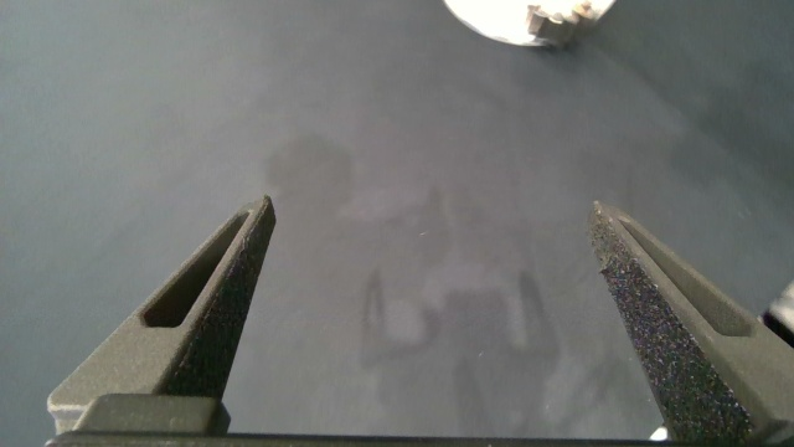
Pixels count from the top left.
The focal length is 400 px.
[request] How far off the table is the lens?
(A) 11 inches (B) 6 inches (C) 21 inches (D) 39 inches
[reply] A
